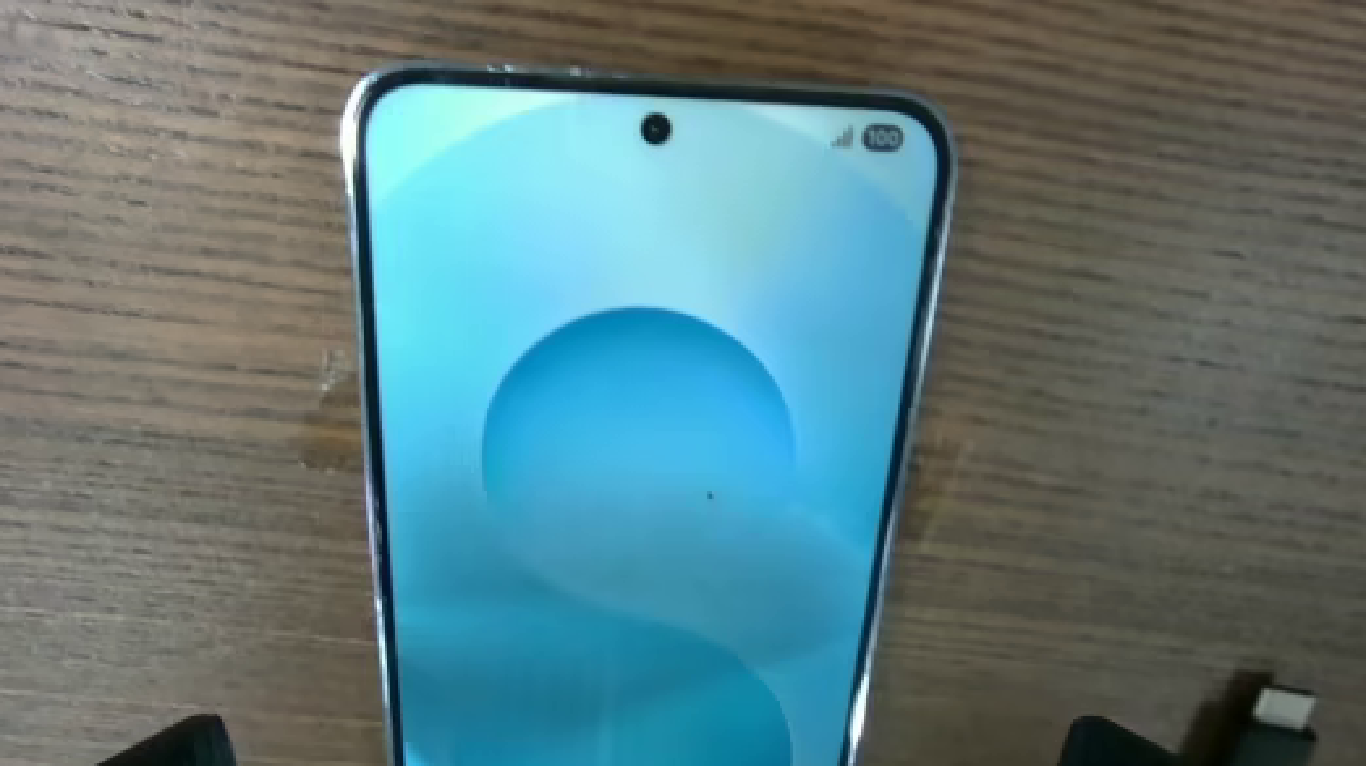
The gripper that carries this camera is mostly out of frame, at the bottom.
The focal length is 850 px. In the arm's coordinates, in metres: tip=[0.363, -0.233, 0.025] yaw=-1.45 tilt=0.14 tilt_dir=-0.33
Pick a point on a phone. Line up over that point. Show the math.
Phone: pixel (652, 487)
Spot straight below the gripper: (637, 629)
Gap right in the image ≈ 0.002 m
Gap up in the image ≈ 0.022 m
Image right, in the arm's axes = (cos(yaw), sin(yaw)) = (cos(-1.45), sin(-1.45)) = (0.121, -0.993)
Image up, in the arm's axes = (-sin(yaw), cos(yaw)) = (0.993, 0.121)
Move = gap right × image right + gap up × image up = 0.002 × (0.121, -0.993) + 0.022 × (0.993, 0.121) = (0.022, 0.001) m
New position = tip + move = (0.363, -0.233) + (0.022, 0.001) = (0.385, -0.232) m
Length of the move = √(0.022² + 0.001²) = 0.022 m
Lined up to begin with (within 0.02 m)? 0.022 ≥ 0.02, so no
